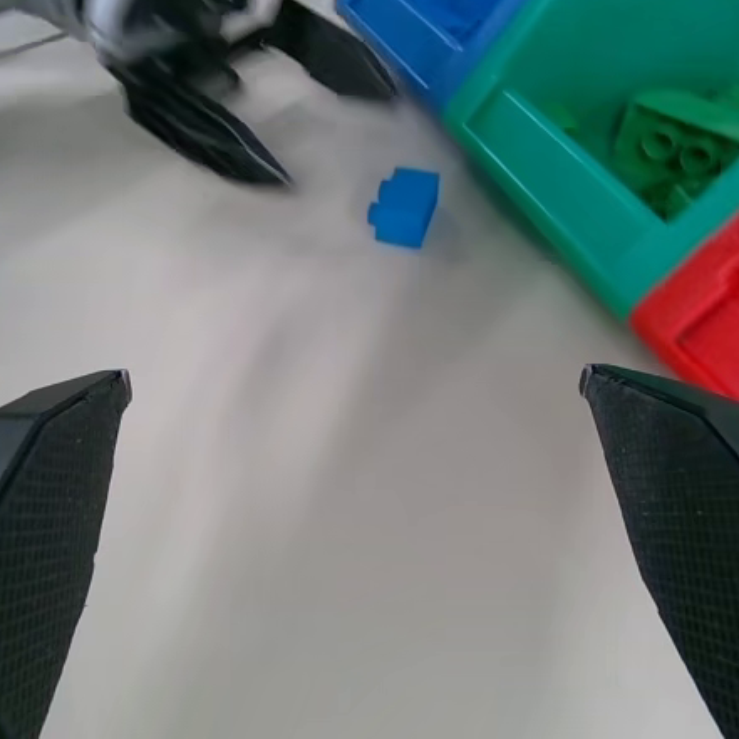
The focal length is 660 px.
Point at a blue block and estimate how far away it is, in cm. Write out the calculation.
Position in the image: (401, 215)
Edge pixels: (396, 243), (410, 170)
Size in pixels = sqrt((410 - 396)^2 + (243 - 170)^2) = 74 px
Real size: about 3.1 cm
Depth = focal length * real size / size in pixels = 660 * 3.1 / 74 = 27.6 cm
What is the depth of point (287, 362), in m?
0.23
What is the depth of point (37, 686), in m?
0.07
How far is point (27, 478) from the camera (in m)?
0.07
